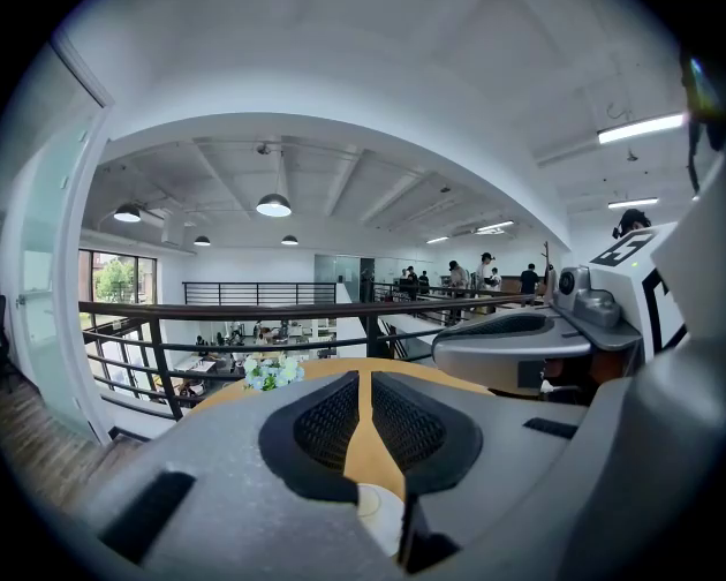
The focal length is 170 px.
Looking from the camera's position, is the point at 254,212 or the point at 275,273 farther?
the point at 275,273

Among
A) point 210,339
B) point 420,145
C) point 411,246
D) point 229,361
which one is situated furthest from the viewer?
point 411,246

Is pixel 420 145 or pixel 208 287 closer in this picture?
pixel 420 145

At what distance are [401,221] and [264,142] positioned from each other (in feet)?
17.417

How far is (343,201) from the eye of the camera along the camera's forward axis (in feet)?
16.830

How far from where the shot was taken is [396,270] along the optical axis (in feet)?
23.392

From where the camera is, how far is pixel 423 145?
3.615ft

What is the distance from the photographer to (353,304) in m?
1.042

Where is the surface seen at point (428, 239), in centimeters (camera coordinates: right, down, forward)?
(289.1, -227.8, 727.1)

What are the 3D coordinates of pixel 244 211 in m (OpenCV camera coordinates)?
(-3.709, -2.464, 4.565)

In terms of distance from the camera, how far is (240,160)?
2636 mm

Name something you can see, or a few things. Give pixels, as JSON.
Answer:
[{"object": "dish", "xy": [383, 517]}]

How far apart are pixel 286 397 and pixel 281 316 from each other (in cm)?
91.4

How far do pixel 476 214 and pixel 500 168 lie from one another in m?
4.128

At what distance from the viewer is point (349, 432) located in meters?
0.089

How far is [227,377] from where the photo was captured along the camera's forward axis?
78.5 cm

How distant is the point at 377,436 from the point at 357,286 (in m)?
6.562

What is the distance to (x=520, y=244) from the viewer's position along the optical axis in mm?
4729
